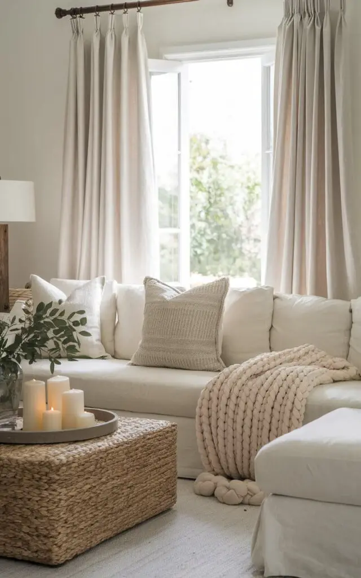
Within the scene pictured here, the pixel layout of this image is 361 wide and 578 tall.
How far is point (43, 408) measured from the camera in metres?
2.56

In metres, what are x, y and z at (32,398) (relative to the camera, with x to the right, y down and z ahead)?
(-0.50, 0.37, 2.54)

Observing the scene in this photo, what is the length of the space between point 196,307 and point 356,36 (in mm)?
1771

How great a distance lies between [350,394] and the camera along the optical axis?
10.1ft

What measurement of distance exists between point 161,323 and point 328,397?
42.1 inches

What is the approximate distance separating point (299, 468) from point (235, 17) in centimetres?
318

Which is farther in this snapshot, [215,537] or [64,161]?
[64,161]

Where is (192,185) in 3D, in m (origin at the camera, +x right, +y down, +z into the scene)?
(0.11, -1.02, 7.36)

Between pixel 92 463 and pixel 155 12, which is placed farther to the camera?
pixel 155 12

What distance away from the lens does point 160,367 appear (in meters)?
3.79

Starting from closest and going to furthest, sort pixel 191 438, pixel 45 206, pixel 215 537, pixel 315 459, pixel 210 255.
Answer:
1. pixel 315 459
2. pixel 215 537
3. pixel 191 438
4. pixel 45 206
5. pixel 210 255

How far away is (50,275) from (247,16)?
2.11m

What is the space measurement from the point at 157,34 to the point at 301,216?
157 cm

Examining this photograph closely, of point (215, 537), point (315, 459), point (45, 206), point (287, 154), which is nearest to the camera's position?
point (315, 459)

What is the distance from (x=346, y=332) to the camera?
3703 mm

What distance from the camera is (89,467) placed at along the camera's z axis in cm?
242

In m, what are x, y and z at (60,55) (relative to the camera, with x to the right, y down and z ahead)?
(-0.80, -1.56, 4.97)

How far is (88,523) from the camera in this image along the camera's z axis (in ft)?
7.97

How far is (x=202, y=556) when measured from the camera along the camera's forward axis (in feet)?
8.01

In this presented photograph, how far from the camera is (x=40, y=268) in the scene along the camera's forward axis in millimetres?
5141

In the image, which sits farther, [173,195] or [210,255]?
[210,255]

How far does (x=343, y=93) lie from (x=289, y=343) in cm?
140

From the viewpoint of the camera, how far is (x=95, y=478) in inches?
96.3
